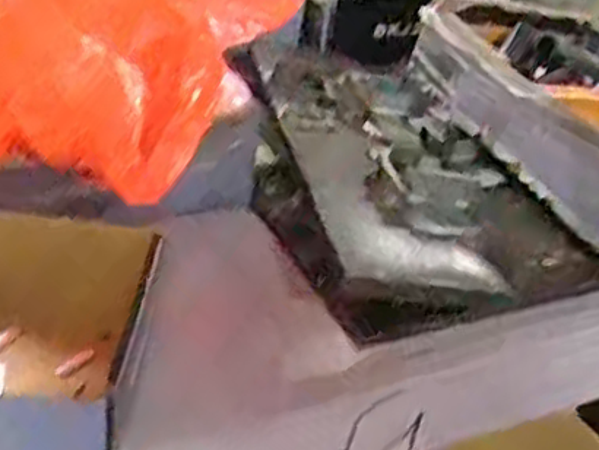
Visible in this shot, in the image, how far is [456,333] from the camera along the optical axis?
0.516 m

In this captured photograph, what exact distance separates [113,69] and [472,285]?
223 mm

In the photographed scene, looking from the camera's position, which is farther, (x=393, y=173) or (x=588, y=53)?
(x=588, y=53)

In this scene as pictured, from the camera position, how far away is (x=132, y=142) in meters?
0.470

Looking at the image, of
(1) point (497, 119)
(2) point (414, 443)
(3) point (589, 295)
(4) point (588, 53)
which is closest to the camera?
(2) point (414, 443)

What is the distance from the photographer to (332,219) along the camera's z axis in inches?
20.98

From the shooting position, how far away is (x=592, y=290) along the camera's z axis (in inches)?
22.55

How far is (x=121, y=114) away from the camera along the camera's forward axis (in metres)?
0.465

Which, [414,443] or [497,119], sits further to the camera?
[497,119]

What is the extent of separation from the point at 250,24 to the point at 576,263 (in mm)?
241

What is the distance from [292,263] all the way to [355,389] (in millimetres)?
94

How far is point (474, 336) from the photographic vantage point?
521 mm

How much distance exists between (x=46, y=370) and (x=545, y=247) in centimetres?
30.0

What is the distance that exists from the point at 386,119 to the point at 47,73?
27.7 cm

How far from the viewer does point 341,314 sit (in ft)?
1.727

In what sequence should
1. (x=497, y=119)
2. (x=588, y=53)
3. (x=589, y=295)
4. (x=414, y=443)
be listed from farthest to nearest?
(x=588, y=53), (x=497, y=119), (x=589, y=295), (x=414, y=443)

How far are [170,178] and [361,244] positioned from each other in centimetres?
11.1

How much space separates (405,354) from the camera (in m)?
0.506

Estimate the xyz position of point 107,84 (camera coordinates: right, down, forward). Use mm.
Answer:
(-94, -69, 458)

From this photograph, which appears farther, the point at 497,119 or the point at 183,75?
the point at 497,119

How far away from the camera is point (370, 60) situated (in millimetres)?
825

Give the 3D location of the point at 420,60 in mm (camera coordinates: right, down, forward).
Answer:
(89, -122, 717)

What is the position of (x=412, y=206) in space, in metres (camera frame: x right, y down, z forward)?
(0.066, -0.011, 0.565)
